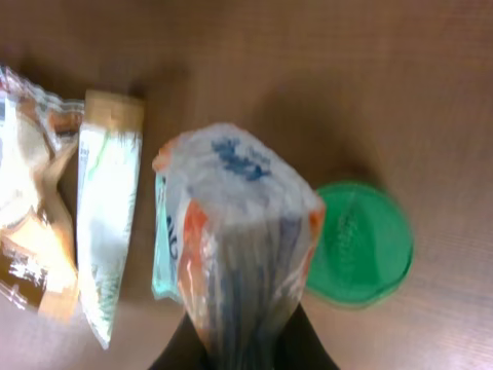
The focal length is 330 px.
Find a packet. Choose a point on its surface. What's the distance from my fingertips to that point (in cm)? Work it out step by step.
Where the fingertips would meet: pixel (238, 306), depth: about 9.5 cm
Packet: pixel (111, 128), depth: about 25.9 cm
Ahead = object depth - fingertip depth = 25.9 - 9.5 = 16.4 cm
Right of the fingertips: about -9.9 cm
Down from the fingertips: about -7.8 cm
Straight-line distance = sqrt(ahead^2 + right^2 + down^2) = sqrt(16.4^2 + (-9.9)^2 + (-7.8)^2) = 20.7 cm
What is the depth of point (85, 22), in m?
0.31
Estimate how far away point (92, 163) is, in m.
0.26
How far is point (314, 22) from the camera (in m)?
0.25
